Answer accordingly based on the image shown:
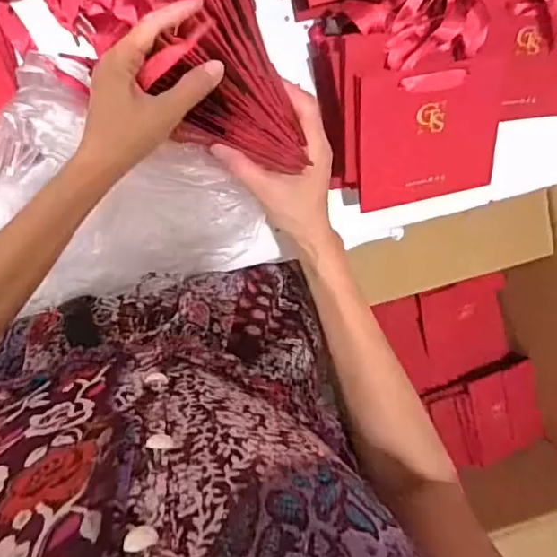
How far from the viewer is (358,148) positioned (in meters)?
0.497

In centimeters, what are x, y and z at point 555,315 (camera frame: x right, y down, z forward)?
(44.5, 4.1, 95.4)

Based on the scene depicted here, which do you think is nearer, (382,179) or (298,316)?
(382,179)

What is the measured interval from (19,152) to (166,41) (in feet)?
0.563

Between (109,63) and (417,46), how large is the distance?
0.261 m

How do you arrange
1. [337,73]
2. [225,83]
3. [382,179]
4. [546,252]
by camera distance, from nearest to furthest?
1. [225,83]
2. [337,73]
3. [382,179]
4. [546,252]

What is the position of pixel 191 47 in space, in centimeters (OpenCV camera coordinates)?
(-6.4, -16.9, 37.0)

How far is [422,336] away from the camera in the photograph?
3.503 ft

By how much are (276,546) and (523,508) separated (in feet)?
3.173

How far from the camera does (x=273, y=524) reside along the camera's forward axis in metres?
0.258

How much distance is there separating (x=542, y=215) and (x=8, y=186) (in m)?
0.770

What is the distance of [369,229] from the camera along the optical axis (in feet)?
2.146

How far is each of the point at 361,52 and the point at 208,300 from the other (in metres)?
0.256

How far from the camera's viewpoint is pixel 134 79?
0.368m

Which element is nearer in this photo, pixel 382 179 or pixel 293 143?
pixel 293 143

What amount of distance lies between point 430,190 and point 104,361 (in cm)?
34.9

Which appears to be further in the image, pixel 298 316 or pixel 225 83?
pixel 298 316

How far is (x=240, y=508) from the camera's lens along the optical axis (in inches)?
10.29

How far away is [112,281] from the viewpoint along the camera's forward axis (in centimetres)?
49.8

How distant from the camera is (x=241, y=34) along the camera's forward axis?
1.269 ft

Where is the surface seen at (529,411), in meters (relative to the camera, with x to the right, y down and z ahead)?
(0.434, 0.209, 1.068)

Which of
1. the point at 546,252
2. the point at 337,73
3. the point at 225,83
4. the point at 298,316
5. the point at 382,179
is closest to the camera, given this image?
the point at 225,83

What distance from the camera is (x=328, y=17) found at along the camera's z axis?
521 millimetres
